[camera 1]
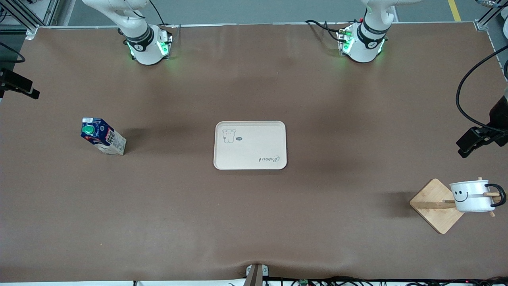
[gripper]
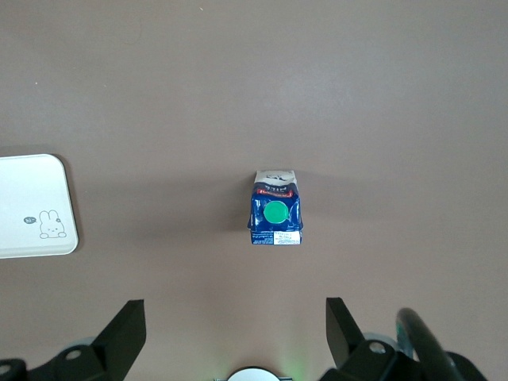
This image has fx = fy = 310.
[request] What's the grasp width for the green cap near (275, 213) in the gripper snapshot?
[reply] around 3.5 cm
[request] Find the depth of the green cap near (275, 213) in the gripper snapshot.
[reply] around 43.5 cm
